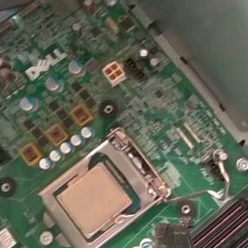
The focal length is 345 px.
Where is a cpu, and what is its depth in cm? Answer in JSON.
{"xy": [90, 200], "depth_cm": 19.6}
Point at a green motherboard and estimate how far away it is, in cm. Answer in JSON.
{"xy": [61, 85], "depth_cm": 21.1}
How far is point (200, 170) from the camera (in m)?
0.208
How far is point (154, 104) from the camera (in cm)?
21.2
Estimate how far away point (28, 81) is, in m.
0.211
